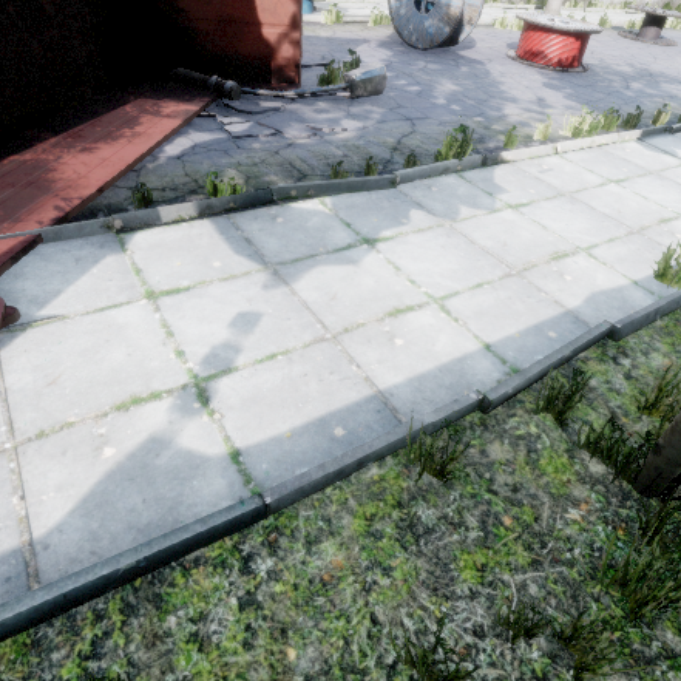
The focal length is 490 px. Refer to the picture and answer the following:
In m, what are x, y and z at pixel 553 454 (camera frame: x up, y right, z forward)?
(-0.70, 1.32, 2.99)

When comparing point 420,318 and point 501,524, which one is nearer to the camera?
point 501,524

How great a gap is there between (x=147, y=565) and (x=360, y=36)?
514 inches

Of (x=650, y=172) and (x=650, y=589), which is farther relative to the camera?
(x=650, y=172)

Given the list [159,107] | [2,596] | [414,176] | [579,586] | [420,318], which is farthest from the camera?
[159,107]

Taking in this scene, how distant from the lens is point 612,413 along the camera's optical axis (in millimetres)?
3279

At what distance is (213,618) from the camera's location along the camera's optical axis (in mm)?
2230

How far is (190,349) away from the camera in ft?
11.3

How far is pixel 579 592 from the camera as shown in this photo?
239 centimetres

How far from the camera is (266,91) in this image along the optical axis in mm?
7324

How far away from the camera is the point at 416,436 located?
9.59 feet

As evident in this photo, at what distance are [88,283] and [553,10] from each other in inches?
713

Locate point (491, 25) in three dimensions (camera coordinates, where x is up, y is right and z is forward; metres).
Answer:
(10.25, 4.94, 15.52)

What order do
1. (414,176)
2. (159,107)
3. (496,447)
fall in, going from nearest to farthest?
1. (496,447)
2. (414,176)
3. (159,107)

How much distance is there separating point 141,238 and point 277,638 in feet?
11.4

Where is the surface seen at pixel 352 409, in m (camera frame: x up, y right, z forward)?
(-0.44, 0.09, 3.15)

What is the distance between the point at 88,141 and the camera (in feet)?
18.3

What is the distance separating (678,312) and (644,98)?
8522mm

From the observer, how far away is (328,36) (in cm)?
1167

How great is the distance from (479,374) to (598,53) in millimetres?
14844

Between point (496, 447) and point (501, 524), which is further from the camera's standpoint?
point (496, 447)

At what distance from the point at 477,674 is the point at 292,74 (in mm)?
8238

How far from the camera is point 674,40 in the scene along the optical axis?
16.8 meters
